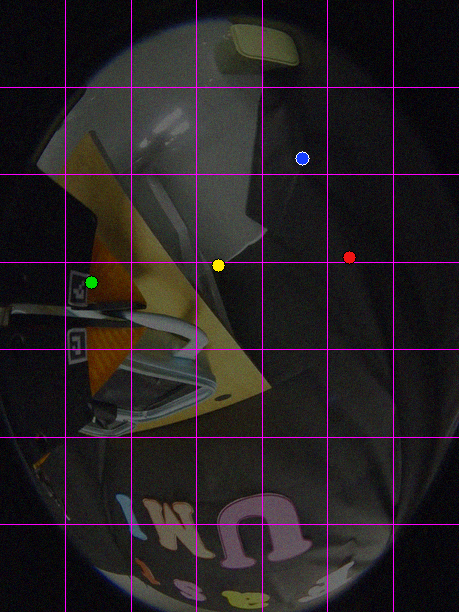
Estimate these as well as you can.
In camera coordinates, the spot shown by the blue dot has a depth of 44 centimetres.
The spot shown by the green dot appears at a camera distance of 7 centimetres.
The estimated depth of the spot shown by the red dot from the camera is 44 centimetres.
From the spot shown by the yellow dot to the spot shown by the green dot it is 91 centimetres.
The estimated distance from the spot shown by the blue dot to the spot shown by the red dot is 32 centimetres.
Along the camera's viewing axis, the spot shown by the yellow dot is 96 centimetres out.
